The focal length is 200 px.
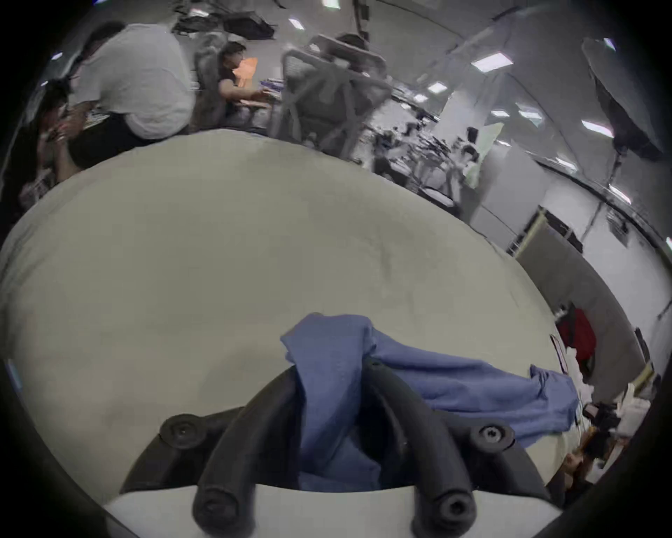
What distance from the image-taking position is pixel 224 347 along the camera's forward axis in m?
0.14

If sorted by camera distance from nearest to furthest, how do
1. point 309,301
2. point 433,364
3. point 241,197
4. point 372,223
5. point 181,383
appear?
point 181,383
point 433,364
point 309,301
point 241,197
point 372,223

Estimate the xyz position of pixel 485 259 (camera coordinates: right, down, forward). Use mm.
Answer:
(564, -40, 622)

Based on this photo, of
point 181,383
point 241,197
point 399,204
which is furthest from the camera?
point 399,204

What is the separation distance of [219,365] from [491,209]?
352.3 centimetres

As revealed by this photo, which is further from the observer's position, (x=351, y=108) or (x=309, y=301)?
(x=351, y=108)

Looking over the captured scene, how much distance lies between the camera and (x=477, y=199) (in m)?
2.56

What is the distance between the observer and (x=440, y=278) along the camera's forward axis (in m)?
0.36

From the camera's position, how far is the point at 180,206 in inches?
9.62

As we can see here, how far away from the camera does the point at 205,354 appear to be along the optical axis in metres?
0.13

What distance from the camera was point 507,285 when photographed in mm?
535

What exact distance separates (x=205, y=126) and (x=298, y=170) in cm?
114.3

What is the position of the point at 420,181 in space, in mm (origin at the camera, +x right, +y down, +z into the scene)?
(1567, -1648, 3313)

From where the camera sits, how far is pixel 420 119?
2.67m

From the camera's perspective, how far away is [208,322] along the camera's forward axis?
0.482 ft

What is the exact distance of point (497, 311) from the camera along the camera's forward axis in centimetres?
36.2

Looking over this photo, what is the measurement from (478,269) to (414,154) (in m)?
3.43

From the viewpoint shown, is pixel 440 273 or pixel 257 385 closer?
pixel 257 385

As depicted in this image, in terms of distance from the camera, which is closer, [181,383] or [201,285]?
[181,383]

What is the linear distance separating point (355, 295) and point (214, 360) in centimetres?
17.0

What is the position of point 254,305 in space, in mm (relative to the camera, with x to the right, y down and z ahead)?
(-79, 34, 181)

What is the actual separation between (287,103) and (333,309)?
3.277 ft

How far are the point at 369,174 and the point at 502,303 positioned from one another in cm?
74.4
